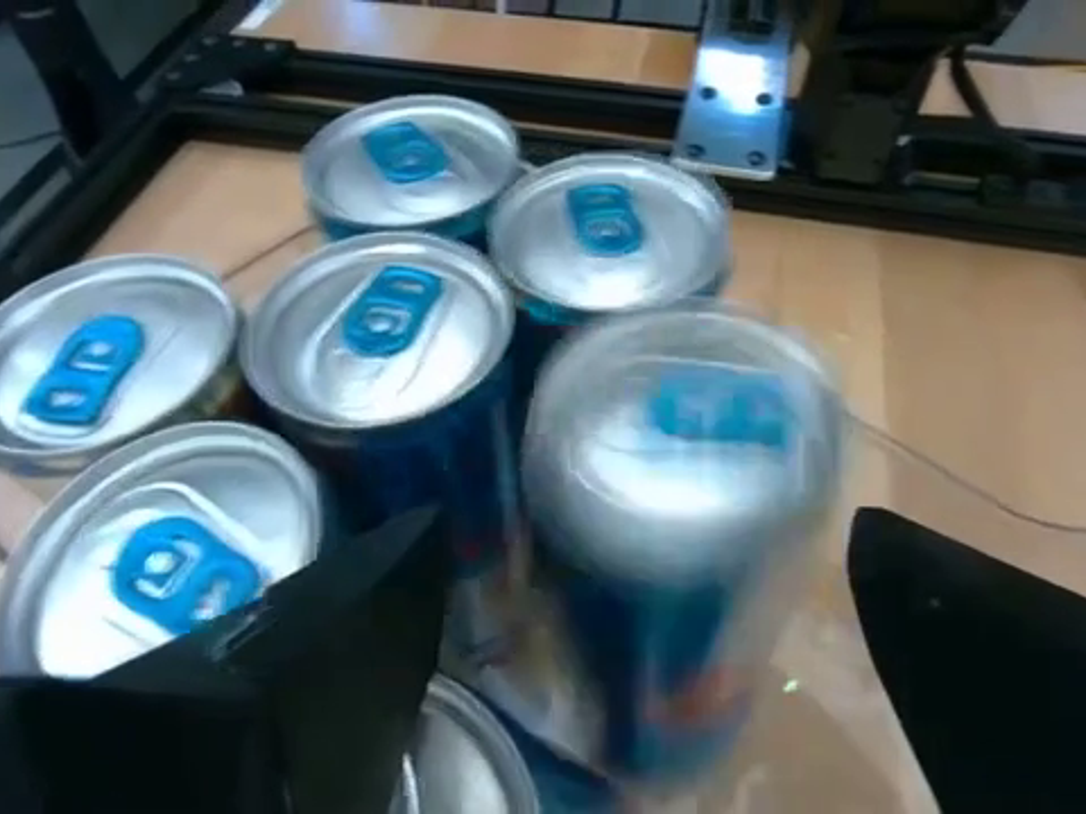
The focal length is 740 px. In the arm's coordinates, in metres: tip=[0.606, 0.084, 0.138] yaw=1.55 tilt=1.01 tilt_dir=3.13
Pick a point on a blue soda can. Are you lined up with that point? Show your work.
Blue soda can: at (408, 166)
Spot straight below the gripper: (603, 752)
Gap right in the image ≈ -0.040 m
Gap up in the image ≈ 0.074 m
Image right, in the arm's axes = (cos(yaw), sin(yaw)) = (cos(1.55), sin(1.55)) = (0.021, 1.000)
Image up, in the arm's axes = (-sin(yaw), cos(yaw)) = (-1.000, 0.021)
Move = gap right · image right + gap up · image up = -0.040 · (0.021, 1.000) + 0.074 · (-1.000, 0.021) = (-0.075, -0.038) m
Goal = tip + move = (0.606, 0.084) + (-0.075, -0.038) = (0.531, 0.046) m
Distance to move = √((-0.075)² + (-0.038)²) = 0.084 m
Lined up (within 0.02 m)? 0.084 ≥ 0.02, so no
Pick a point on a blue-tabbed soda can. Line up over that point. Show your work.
Blue-tabbed soda can: at (609, 224)
Spot straight below the gripper: (603, 752)
Gap right in the image ≈ -0.001 m
Gap up in the image ≈ 0.056 m
Image right, in the arm's axes = (cos(yaw), sin(yaw)) = (cos(1.55), sin(1.55)) = (0.021, 1.000)
Image up, in the arm's axes = (-sin(yaw), cos(yaw)) = (-1.000, 0.021)
Move = gap right · image right + gap up · image up = -0.001 · (0.021, 1.000) + 0.056 · (-1.000, 0.021) = (-0.056, 0.000) m
Goal = tip + move = (0.606, 0.084) + (-0.056, 0.000) = (0.550, 0.084) m
Distance to move = √((-0.056)² + 0.000²) = 0.056 m
Lined up before the move (within 0.02 m)? 0.056 ≥ 0.02, so no
